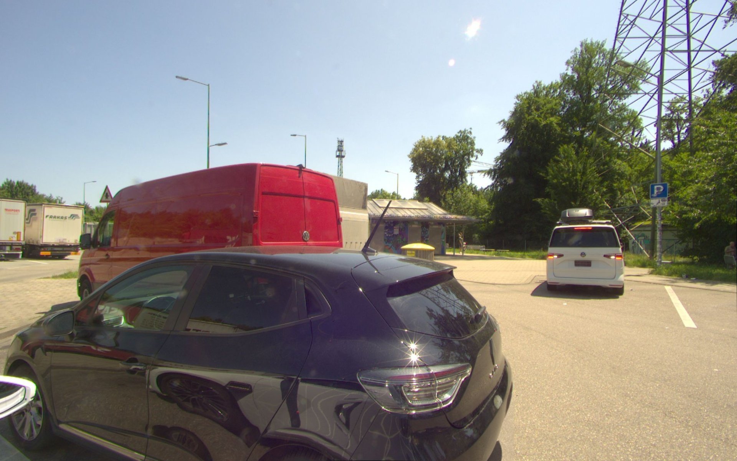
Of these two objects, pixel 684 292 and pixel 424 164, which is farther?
pixel 424 164

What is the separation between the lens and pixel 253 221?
489cm

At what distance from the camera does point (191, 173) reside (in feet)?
19.3

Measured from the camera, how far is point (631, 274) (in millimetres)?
15767

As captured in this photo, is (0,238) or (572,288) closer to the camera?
(572,288)

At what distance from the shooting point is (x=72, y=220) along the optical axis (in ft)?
93.7

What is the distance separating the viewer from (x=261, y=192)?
500 cm

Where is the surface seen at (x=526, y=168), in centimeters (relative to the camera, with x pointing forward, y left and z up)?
(4882, -2044, 864)

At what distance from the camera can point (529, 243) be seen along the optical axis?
5074 centimetres

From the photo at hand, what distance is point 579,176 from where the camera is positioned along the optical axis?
99.8 feet

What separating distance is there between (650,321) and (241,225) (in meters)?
7.27

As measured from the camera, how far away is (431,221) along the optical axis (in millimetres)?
28661

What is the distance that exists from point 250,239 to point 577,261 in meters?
8.79

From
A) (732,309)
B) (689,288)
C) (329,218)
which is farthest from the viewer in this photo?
(689,288)

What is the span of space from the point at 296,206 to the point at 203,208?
1394mm

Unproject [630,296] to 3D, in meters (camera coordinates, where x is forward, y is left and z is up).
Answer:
(10.07, -6.98, -1.51)

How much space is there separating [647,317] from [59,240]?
35150 millimetres

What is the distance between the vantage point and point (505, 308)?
8287 mm

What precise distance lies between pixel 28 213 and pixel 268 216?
29.7 meters

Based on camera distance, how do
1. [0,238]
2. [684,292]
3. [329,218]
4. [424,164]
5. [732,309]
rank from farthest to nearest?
[424,164]
[0,238]
[684,292]
[732,309]
[329,218]

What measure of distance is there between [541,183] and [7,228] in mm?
57877

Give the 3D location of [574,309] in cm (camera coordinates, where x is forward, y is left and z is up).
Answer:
(818, -446, -150)

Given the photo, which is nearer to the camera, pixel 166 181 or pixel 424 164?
pixel 166 181
